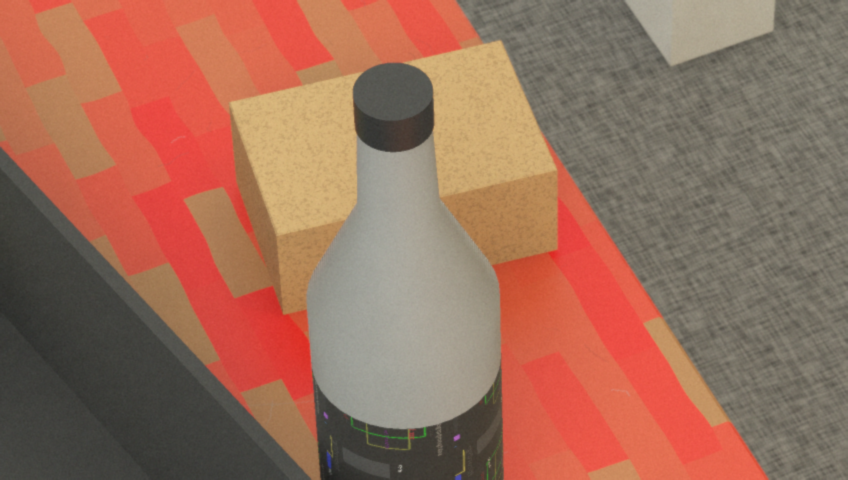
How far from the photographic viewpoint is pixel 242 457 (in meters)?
1.52

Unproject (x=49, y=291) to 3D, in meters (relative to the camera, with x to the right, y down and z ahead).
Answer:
(-0.164, 0.023, 1.626)

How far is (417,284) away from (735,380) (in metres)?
1.39

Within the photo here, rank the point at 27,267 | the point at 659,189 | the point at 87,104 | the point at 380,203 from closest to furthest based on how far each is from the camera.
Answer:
the point at 380,203
the point at 27,267
the point at 87,104
the point at 659,189

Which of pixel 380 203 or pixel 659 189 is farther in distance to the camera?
pixel 659 189

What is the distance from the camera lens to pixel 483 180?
66.02 inches

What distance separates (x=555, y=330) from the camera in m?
1.69

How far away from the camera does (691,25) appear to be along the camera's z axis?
2972 millimetres

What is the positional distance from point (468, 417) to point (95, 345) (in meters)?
0.21

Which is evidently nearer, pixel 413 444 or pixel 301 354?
pixel 413 444

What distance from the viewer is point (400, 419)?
1.46 m

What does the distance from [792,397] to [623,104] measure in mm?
326

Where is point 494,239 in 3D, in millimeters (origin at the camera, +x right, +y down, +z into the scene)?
(32, 0, 1703)

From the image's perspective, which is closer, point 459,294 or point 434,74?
point 459,294

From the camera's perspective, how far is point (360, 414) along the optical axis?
1.46 meters

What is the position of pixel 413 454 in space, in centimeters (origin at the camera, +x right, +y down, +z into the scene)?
(-0.4, 8.5, 147.3)

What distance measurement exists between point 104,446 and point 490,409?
236 mm

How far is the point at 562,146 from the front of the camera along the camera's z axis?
9.667 ft

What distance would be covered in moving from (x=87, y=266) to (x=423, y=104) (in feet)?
0.82

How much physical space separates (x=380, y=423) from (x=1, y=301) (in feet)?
0.96

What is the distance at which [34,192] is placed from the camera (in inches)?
62.62

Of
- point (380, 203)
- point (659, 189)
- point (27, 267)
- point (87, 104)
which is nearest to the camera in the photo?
point (380, 203)

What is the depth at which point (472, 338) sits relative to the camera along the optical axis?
4.725 feet
